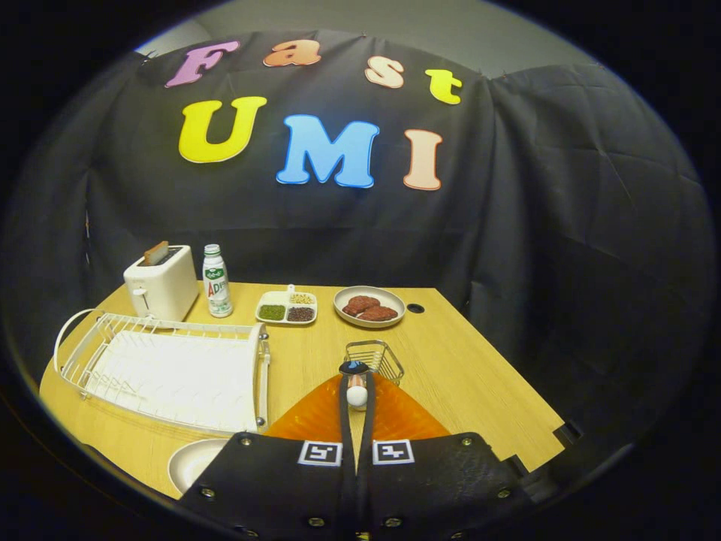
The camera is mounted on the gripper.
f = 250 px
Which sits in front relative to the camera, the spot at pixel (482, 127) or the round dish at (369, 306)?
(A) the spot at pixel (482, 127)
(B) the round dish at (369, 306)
(B) the round dish at (369, 306)
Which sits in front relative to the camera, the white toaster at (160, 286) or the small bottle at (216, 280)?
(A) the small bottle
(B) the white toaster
(B) the white toaster
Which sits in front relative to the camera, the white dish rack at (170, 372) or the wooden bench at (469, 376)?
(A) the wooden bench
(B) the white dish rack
(B) the white dish rack
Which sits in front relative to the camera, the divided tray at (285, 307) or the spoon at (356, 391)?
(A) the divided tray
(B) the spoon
(B) the spoon
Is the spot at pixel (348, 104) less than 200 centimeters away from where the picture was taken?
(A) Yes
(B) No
(A) Yes
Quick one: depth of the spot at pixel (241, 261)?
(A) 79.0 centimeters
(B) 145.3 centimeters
(A) 79.0 centimeters
